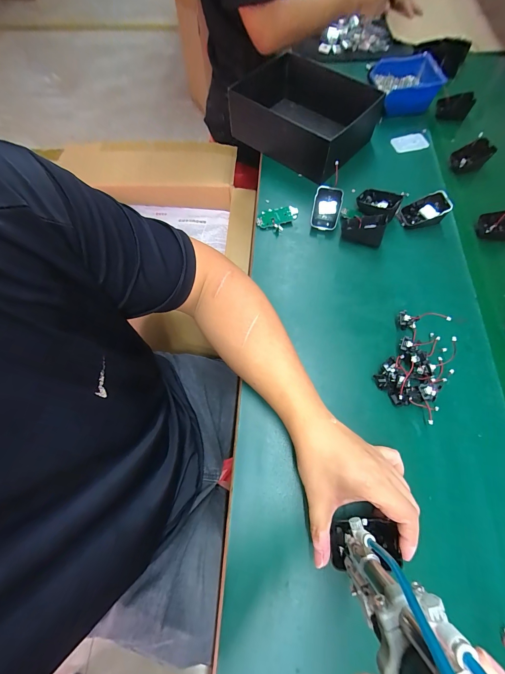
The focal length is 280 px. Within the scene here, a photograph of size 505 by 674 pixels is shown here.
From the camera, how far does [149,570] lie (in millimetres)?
406

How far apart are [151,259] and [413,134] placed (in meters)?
0.599

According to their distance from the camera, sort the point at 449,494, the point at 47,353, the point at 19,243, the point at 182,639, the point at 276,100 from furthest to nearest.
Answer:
the point at 276,100
the point at 182,639
the point at 449,494
the point at 47,353
the point at 19,243

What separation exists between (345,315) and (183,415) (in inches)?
11.83

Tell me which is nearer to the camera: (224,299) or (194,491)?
(224,299)

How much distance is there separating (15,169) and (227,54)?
65.3 cm

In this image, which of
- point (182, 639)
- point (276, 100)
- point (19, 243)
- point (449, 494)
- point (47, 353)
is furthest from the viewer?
point (276, 100)

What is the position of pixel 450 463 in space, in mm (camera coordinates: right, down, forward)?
(241, 153, 344)

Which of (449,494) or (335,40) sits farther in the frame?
(335,40)

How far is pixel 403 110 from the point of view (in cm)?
56.7

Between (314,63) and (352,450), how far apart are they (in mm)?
647

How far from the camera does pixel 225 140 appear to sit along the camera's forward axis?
802 millimetres

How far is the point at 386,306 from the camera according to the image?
422 mm

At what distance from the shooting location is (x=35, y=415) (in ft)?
0.766

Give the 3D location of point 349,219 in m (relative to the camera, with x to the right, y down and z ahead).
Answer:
(0.167, -0.202, 0.476)

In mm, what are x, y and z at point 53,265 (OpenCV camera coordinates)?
(-157, -57, 227)

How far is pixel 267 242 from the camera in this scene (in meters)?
0.485

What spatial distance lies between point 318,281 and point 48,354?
354 mm

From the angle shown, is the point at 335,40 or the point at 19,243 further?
the point at 335,40

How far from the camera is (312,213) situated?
47.8 cm

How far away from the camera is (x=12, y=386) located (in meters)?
0.215

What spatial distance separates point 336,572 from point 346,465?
0.116 metres

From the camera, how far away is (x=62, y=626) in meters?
0.248
